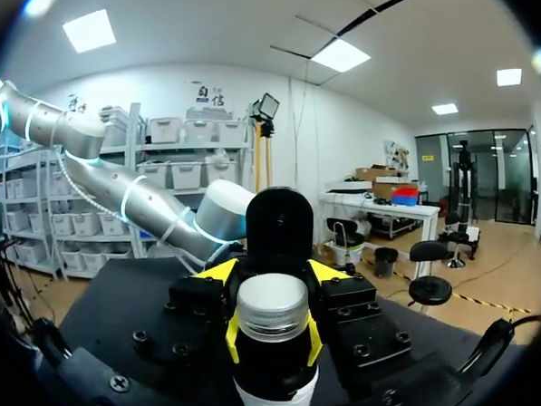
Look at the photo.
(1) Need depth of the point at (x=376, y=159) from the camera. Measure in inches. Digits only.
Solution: 121.4
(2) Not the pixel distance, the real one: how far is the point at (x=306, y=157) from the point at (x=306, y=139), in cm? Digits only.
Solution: 25.6
